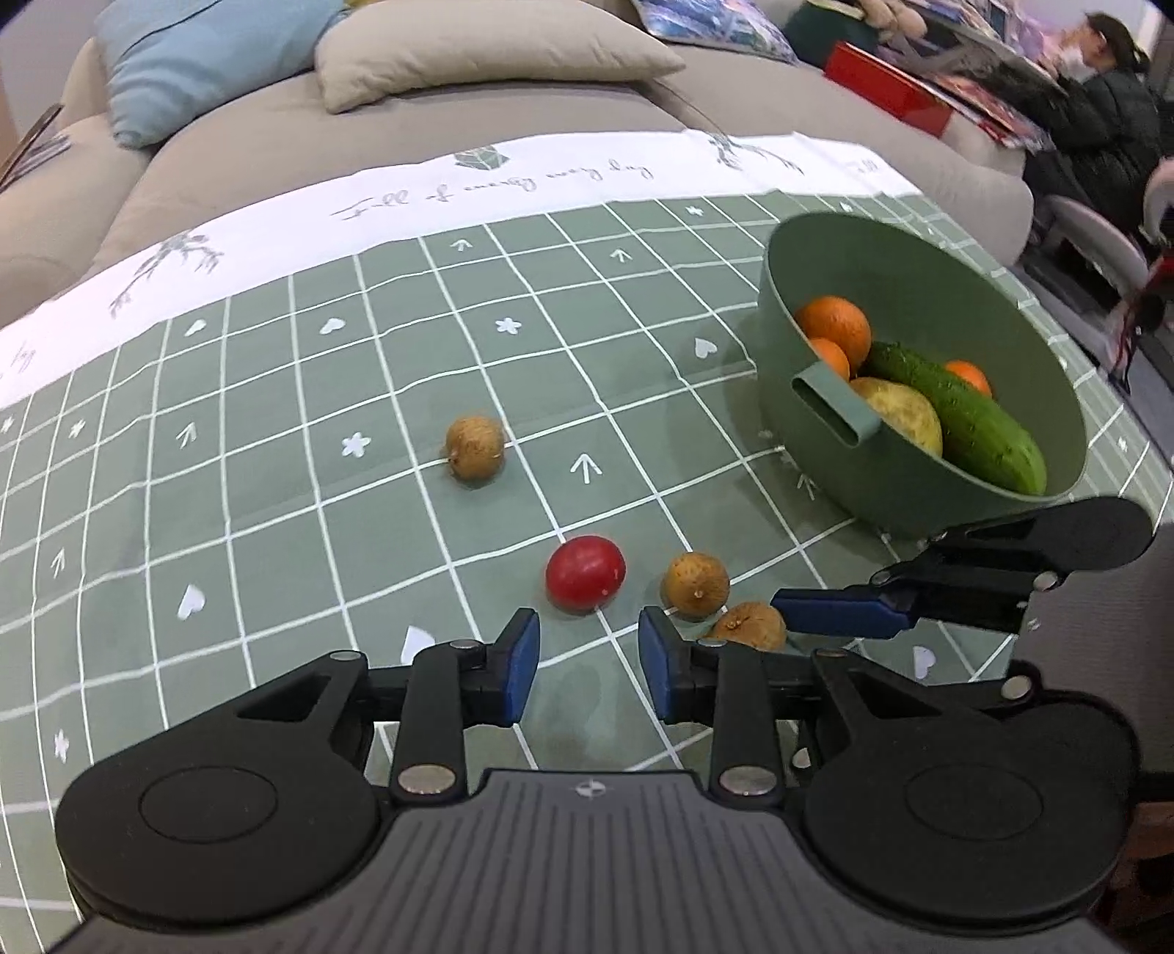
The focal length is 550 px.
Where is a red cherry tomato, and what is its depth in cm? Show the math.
Position in the image: (585, 574)
Edges: (553, 605), (614, 544)
Apparent size = sqrt((614 - 553)^2 + (605 - 544)^2) = 86 px
Actual size: about 3.2 cm
Depth = focal length * actual size / apparent size = 550 * 3.2 / 86 = 20.5 cm
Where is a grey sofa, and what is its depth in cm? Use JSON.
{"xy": [456, 125], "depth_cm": 45.8}
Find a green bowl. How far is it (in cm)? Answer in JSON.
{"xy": [918, 507], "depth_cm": 19.1}
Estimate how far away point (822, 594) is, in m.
0.180
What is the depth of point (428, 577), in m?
0.209
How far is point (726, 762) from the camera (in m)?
0.064
